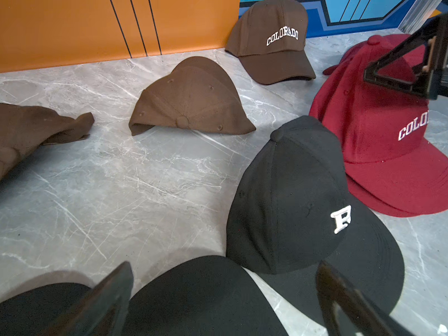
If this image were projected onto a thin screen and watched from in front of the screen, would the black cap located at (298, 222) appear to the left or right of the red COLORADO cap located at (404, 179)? left
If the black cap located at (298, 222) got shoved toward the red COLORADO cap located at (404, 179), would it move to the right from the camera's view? yes
